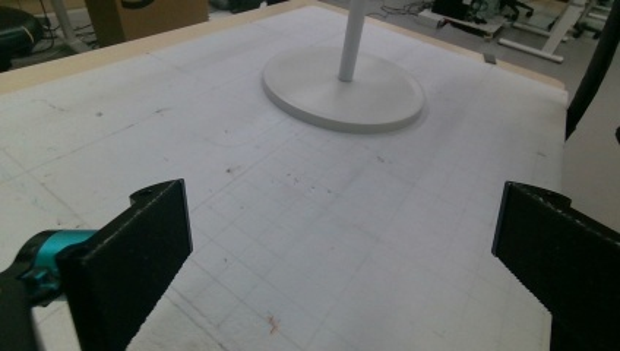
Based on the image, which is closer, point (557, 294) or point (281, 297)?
point (557, 294)

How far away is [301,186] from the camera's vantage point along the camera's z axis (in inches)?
10.89

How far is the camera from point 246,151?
0.30m

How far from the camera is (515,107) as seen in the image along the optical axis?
447 mm

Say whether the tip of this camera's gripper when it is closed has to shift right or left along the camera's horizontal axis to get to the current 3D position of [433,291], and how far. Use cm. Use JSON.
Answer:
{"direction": "right", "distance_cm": 7.5}

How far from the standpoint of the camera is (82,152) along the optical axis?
0.27 m

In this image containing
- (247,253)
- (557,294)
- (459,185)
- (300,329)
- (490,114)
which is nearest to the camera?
(557,294)

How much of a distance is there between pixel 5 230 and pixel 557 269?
0.29 meters

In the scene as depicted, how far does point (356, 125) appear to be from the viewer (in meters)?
0.34

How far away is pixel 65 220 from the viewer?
0.22 m

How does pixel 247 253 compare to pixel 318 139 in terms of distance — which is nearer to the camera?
pixel 247 253

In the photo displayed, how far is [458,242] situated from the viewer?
253mm

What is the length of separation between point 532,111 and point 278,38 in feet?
1.31

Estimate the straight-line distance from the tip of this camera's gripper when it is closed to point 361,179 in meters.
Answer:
0.18

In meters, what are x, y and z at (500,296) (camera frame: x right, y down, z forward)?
(0.134, 0.084, 0.221)

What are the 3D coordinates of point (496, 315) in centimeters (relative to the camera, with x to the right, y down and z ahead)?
(12.4, 9.3, 21.0)

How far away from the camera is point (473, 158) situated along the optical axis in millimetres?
340

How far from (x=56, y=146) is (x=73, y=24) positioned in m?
2.14

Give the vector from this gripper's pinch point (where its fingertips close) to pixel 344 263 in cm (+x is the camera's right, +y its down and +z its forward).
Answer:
(1.5, 5.5, 11.1)

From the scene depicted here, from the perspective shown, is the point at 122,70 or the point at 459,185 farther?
the point at 122,70

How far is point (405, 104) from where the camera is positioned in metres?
0.39

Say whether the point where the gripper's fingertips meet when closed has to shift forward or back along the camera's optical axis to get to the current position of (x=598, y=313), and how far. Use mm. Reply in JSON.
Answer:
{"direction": "back", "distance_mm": 57}

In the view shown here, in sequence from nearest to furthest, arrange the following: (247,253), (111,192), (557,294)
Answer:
(557,294) → (247,253) → (111,192)

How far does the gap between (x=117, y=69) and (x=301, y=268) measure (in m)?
0.34

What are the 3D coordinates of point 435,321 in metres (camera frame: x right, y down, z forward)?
(0.080, 0.093, 0.202)

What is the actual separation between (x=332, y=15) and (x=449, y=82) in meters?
0.31

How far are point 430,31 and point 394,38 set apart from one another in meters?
2.63
